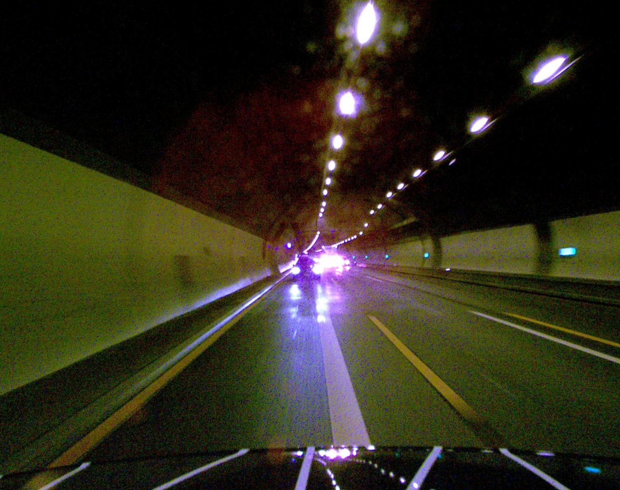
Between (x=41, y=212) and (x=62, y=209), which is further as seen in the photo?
(x=62, y=209)

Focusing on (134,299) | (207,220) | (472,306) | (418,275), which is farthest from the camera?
(418,275)

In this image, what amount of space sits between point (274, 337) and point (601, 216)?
54.1ft

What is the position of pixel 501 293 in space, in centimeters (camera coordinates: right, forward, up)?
(761, 1478, -193)

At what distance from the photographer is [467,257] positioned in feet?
102

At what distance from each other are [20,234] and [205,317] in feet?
18.6

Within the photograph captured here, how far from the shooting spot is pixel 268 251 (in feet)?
107

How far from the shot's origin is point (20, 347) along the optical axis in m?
4.60

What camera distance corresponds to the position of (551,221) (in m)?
19.9

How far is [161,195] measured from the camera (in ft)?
29.4

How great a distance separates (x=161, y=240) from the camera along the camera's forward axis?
943 cm

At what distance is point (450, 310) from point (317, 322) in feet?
13.4

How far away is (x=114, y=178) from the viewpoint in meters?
6.86

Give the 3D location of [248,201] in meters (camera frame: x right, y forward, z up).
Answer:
(-2.90, 17.83, 2.03)

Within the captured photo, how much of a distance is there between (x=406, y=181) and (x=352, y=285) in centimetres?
1272

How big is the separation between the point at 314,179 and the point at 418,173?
7462 mm

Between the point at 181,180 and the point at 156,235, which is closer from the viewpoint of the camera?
the point at 156,235

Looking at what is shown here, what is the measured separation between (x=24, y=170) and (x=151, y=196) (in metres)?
3.57

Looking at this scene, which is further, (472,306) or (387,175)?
(387,175)

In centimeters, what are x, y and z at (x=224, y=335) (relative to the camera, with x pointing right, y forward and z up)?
(-190, 826, -201)

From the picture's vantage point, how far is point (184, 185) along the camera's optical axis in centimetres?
1007

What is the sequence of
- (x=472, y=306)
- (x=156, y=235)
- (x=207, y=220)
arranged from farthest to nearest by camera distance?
(x=207, y=220), (x=472, y=306), (x=156, y=235)

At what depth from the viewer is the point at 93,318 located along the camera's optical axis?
20.4 ft
